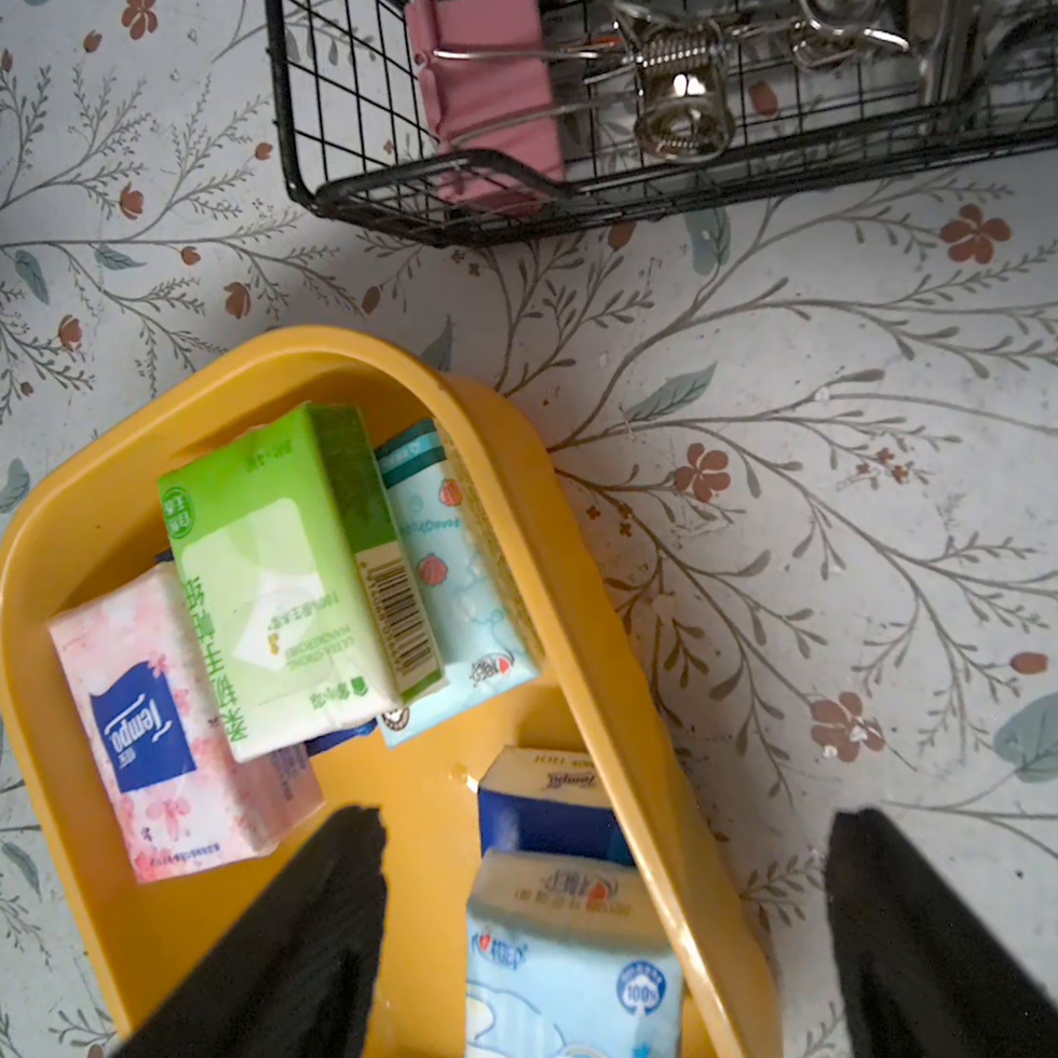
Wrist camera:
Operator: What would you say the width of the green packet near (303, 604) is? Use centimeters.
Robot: approx. 5.6 centimeters
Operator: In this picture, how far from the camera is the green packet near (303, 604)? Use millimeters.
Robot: approx. 180 millimeters
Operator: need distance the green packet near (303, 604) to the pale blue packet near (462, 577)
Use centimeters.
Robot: approx. 4.2 centimeters
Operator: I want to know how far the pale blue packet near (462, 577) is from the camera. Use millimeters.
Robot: approx. 204 millimeters
